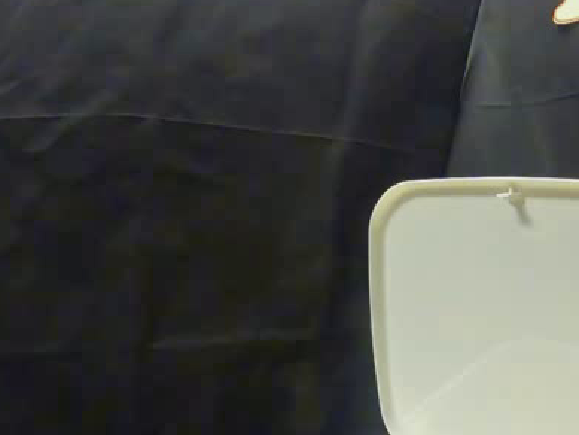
i need the depth for the point near (539, 340)
In cm, please. Number only.

20.6

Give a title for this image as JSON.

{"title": "Pale Plastic Container on Dark Fabric"}

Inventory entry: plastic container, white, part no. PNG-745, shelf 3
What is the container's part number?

PNG-745

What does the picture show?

A pale, empty-looking plastic container with rounded corners sits on creased dark fabric, with a small part of another pale object at the top right edge.

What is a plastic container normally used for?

It is normally used for holding or storing things.

